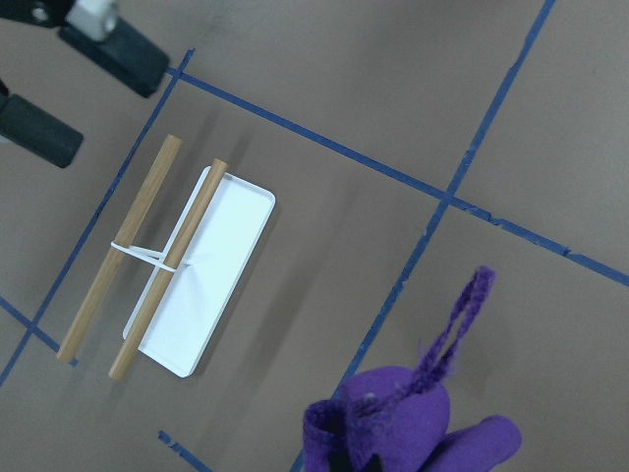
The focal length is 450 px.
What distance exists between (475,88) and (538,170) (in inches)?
4.54

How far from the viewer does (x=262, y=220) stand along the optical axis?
1.794 ft

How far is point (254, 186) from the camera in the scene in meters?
0.559

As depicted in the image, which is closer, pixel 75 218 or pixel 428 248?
pixel 428 248

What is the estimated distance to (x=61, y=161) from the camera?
0.301 meters

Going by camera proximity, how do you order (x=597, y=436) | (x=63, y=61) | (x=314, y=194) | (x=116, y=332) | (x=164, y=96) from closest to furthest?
(x=597, y=436)
(x=314, y=194)
(x=116, y=332)
(x=164, y=96)
(x=63, y=61)

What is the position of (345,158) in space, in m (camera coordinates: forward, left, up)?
(0.537, -0.035, 0.089)

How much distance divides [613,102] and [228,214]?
0.441 meters

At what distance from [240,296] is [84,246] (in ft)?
0.806

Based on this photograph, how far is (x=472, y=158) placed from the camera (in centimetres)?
49.5

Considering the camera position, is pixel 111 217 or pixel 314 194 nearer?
pixel 314 194

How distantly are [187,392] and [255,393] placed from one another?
8.6 cm

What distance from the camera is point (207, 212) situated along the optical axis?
22.57 inches

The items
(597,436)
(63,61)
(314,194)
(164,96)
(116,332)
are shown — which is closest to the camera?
(597,436)

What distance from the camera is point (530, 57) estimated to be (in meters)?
0.498

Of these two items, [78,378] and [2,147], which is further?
[2,147]

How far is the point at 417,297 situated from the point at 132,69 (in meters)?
0.344

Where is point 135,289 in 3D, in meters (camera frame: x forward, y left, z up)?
(0.584, 0.232, -0.071)

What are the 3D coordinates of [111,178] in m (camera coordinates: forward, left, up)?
(0.628, 0.282, 0.077)

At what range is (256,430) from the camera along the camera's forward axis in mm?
506

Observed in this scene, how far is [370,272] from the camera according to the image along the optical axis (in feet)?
1.651

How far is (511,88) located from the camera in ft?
1.631

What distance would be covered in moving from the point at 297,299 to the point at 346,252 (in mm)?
78
